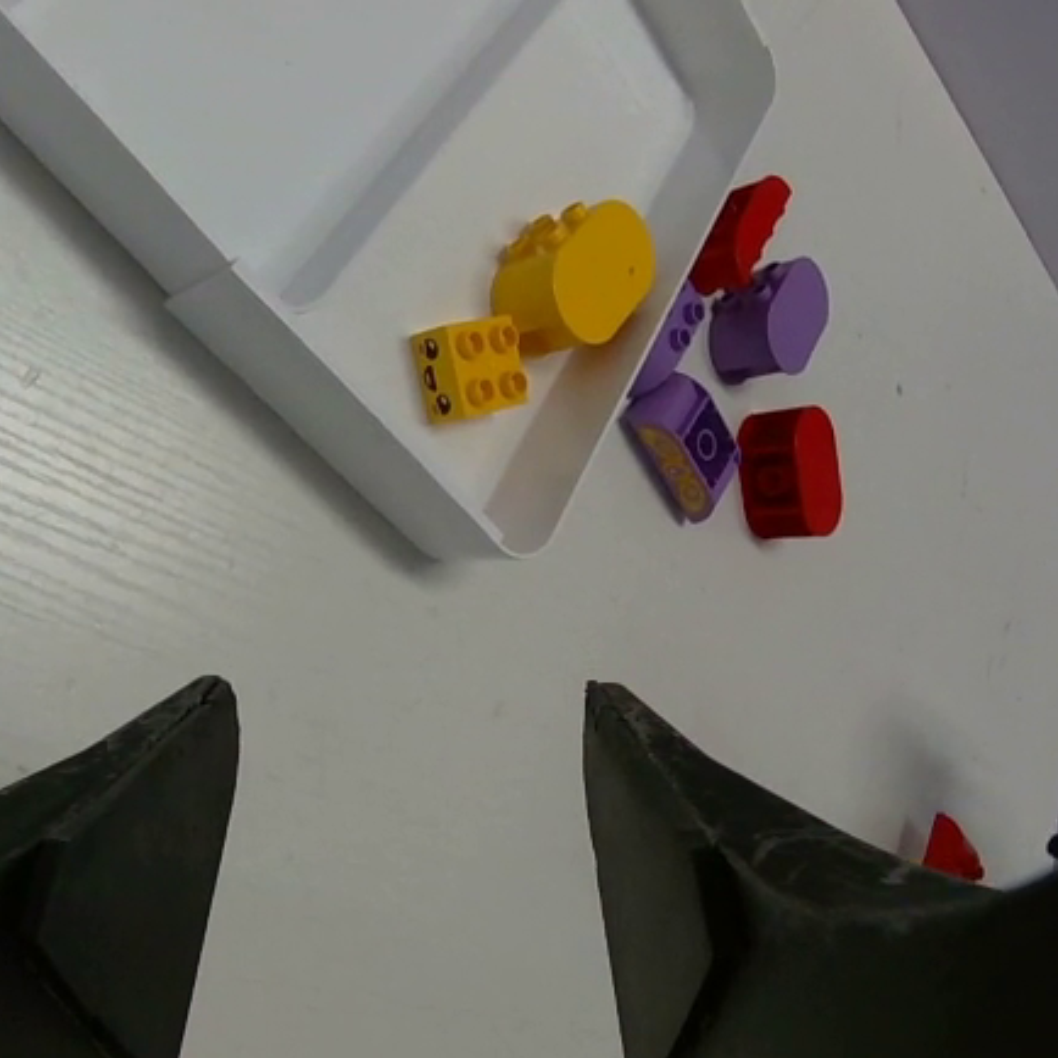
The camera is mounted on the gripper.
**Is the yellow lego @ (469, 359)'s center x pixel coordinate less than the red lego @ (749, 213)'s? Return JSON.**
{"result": "yes"}

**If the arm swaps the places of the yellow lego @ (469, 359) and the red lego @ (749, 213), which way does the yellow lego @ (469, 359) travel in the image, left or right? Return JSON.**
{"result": "right"}

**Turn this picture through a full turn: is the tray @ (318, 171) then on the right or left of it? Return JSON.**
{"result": "left"}

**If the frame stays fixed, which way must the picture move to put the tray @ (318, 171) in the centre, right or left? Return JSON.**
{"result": "right"}

